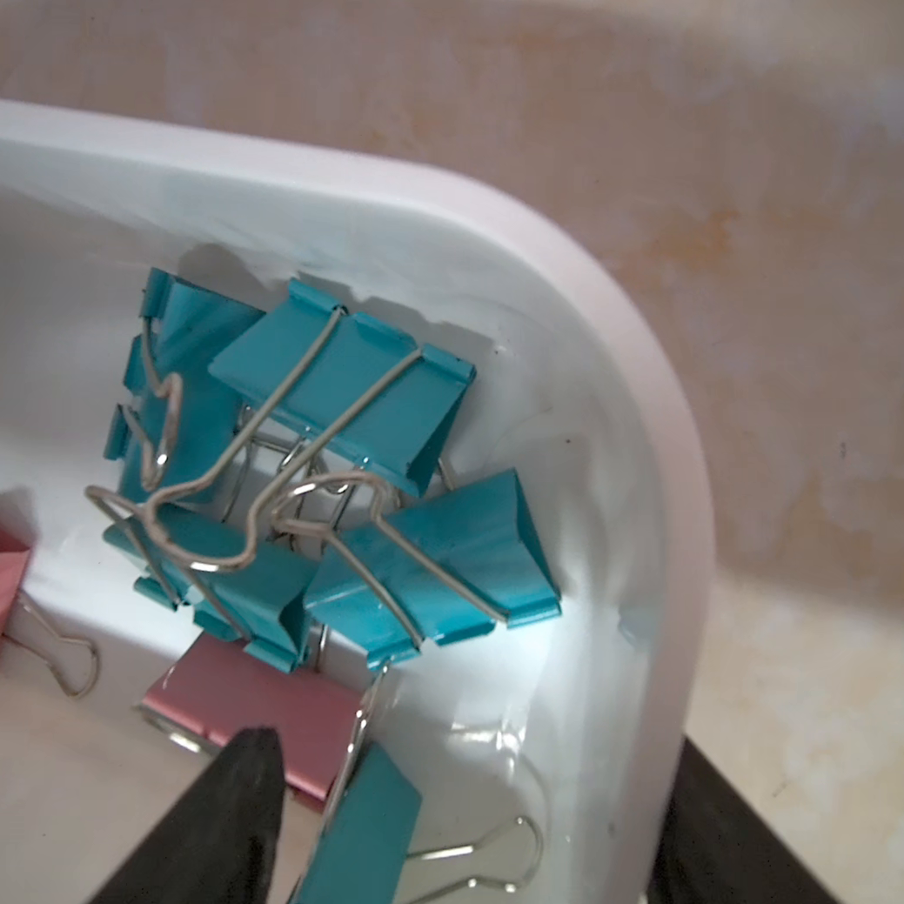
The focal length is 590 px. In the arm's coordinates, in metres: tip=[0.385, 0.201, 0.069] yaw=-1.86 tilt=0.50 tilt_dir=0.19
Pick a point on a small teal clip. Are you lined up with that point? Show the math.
Small teal clip: pixel (392, 438)
Going straight down, the gripper lands at: (498, 644)
Gap right in the image: about -0.024 m
Gap up in the image: about 0.050 m
Image right, in the arm's axes = (cos(yaw), sin(yaw)) = (cos(-1.86), sin(-1.86)) = (-0.285, -0.958)
Image up, in the arm's axes = (-sin(yaw), cos(yaw)) = (0.958, -0.285)
Move = gap right * image right + gap up * image up = -0.024 * (-0.285, -0.958) + 0.050 * (0.958, -0.285) = (0.055, 0.009) m
Goal = tip + move = (0.385, 0.201) + (0.055, 0.009) = (0.440, 0.210) m
Length of the move = sqrt(0.055^2 + 0.009^2) = 0.056 m
Lined up (within 0.02 m)? 0.056 >= 0.02, so no
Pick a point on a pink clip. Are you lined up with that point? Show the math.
Pink clip: pixel (218, 695)
Going straight down, the gripper lands at: (498, 644)
Gap right in the image: about -0.071 m
Gap up in the image: about -0.013 m
Image right, in the arm's axes = (cos(yaw), sin(yaw)) = (cos(-1.86), sin(-1.86)) = (-0.285, -0.958)
Image up, in the arm's axes = (-sin(yaw), cos(yaw)) = (0.958, -0.285)
Move = gap right * image right + gap up * image up = -0.071 * (-0.285, -0.958) + (-0.013) * (0.958, -0.285) = (0.008, 0.072) m
Goal = tip + move = (0.385, 0.201) + (0.008, 0.072) = (0.393, 0.273) m
Length of the move = sqrt(0.008^2 + 0.072^2) = 0.072 m
Lined up (within 0.02 m)? 0.072 >= 0.02, so no
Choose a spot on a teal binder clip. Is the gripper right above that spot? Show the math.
Teal binder clip: pixel (445, 568)
Going straight down, the gripper lands at: (498, 644)
Gap right in the image: about -0.011 m
Gap up in the image: about 0.022 m
Image right, in the arm's axes = (cos(yaw), sin(yaw)) = (cos(-1.86), sin(-1.86)) = (-0.285, -0.958)
Image up, in the arm's axes = (-sin(yaw), cos(yaw)) = (0.958, -0.285)
Move = gap right * image right + gap up * image up = -0.011 * (-0.285, -0.958) + 0.022 * (0.958, -0.285) = (0.024, 0.004) m
Goal = tip + move = (0.385, 0.201) + (0.024, 0.004) = (0.409, 0.205) m
Length of the move = sqrt(0.024^2 + 0.004^2) = 0.024 m
Lined up (within 0.02 m)? 0.024 >= 0.02, so no
